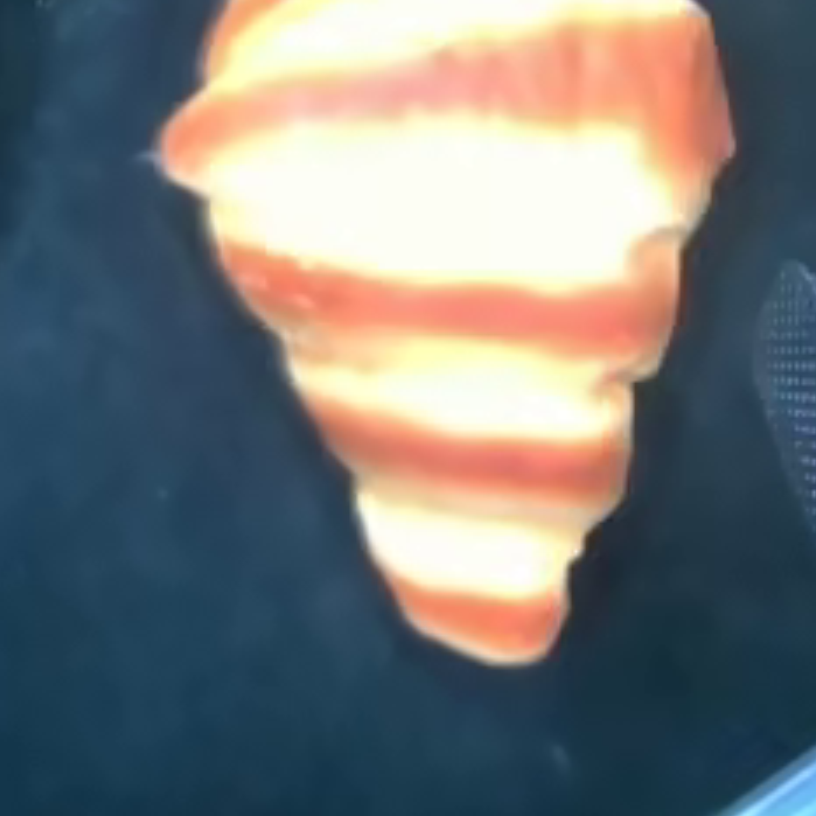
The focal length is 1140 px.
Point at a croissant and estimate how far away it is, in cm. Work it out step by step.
Location: (450, 141)
Opposite edges: (204, 70), (676, 266)
Apparent size = √((676 - 204)² + (266 - 70)²) = 511 px
True size ≈ 7.5 cm
Distance = focal length · true size / apparent size = 1140 · 7.5 / 511 = 16.7 cm
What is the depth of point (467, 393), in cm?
16.4
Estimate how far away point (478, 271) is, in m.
0.157
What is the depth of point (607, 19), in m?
0.155
